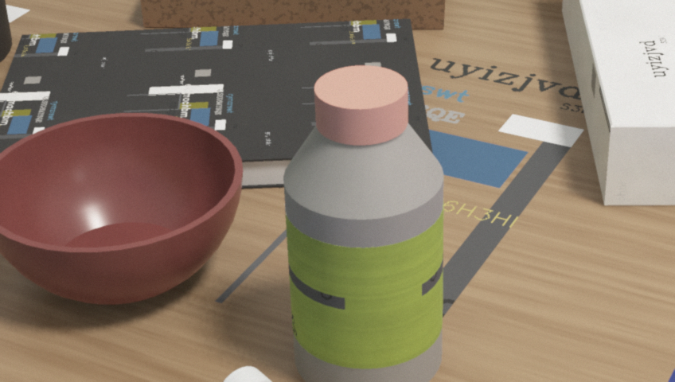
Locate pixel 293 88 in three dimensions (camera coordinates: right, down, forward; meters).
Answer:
(-0.021, -0.048, 0.651)

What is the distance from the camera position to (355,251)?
45.0 cm

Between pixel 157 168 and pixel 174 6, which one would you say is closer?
pixel 157 168

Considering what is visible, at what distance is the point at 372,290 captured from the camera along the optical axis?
0.46m

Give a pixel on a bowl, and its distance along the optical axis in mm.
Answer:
[117,204], 579 mm

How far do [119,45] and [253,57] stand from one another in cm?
7.0

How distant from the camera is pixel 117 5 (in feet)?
2.53

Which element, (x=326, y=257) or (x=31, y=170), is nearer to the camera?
(x=326, y=257)

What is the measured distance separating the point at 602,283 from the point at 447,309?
0.204 ft

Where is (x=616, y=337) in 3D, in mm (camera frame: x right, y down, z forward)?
(102, 54, 510)

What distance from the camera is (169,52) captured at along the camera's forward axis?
68.7 centimetres

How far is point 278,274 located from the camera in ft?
1.80

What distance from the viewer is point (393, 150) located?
0.45 meters

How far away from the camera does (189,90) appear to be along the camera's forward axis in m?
0.65

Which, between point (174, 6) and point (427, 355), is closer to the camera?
point (427, 355)

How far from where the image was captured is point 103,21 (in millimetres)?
755

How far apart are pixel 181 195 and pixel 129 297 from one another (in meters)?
0.07

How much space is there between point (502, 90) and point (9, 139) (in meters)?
0.23
